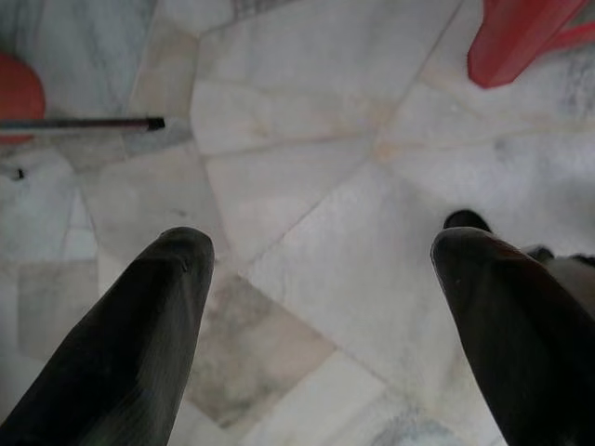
the marble floor seen at x=307, y=149 z-depth (millimeters): 669
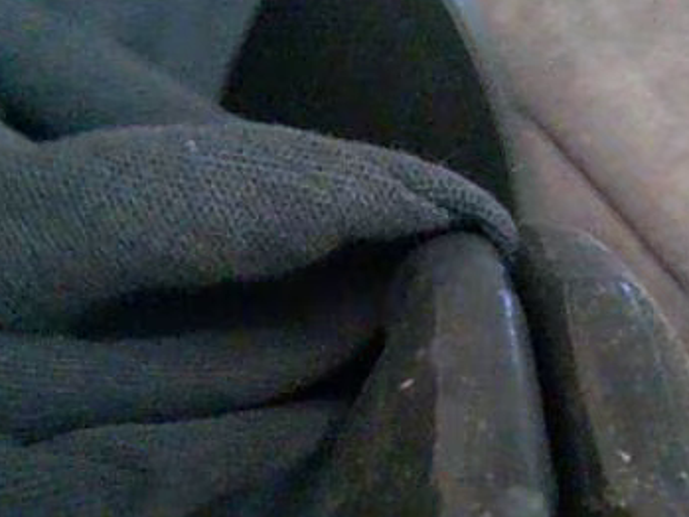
point x=168, y=188 z-depth (millimeters): 81
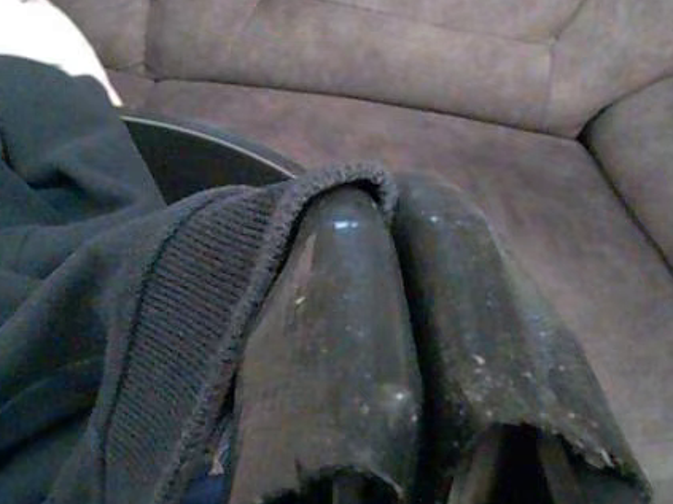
the black garment seen at x=172, y=336 z-depth (millimeters): 88
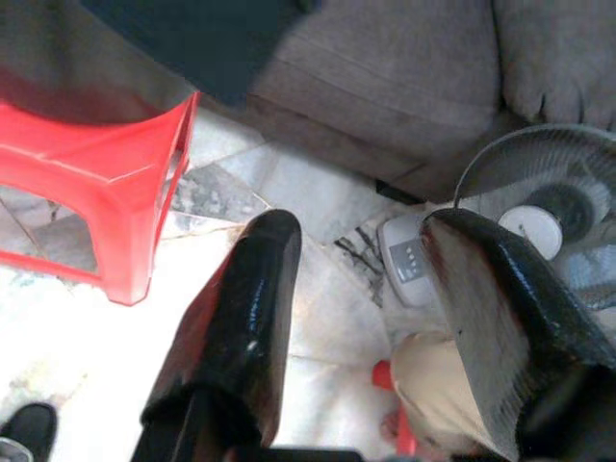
the stool seen at x=86, y=192 z-depth (millimeters): 343
